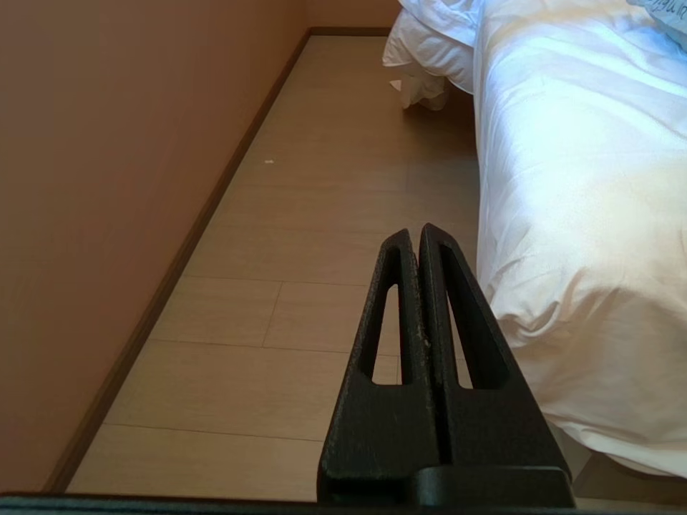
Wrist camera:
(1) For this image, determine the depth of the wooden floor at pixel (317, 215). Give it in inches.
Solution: approximately 53.6 inches
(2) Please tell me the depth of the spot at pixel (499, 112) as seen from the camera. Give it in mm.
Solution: approximately 636 millimeters
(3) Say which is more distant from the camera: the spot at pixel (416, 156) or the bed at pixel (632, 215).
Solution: the spot at pixel (416, 156)
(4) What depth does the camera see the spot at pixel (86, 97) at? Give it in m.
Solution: approximately 0.859 meters
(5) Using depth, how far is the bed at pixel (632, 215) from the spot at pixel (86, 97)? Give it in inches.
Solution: approximately 34.9 inches
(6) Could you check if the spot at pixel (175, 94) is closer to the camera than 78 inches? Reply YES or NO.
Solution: YES
